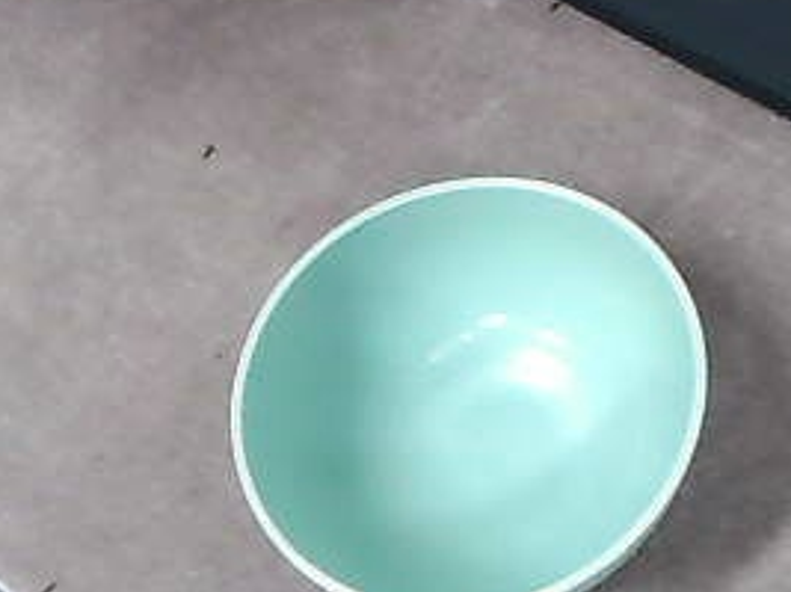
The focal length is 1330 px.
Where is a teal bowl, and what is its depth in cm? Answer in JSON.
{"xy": [472, 386], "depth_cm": 38.3}
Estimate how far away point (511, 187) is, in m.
0.35
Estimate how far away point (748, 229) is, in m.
0.38
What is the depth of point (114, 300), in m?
0.44
